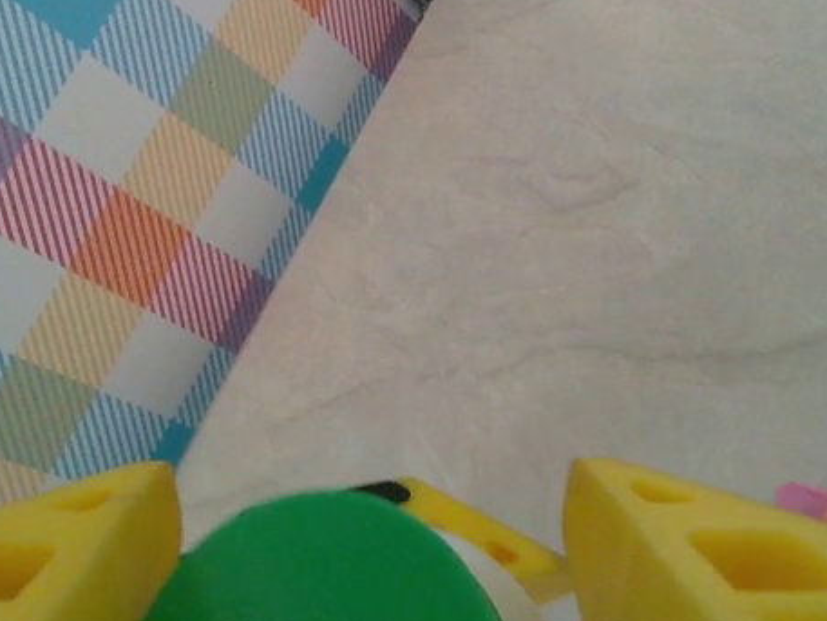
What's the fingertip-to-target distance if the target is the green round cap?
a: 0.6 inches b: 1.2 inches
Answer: a
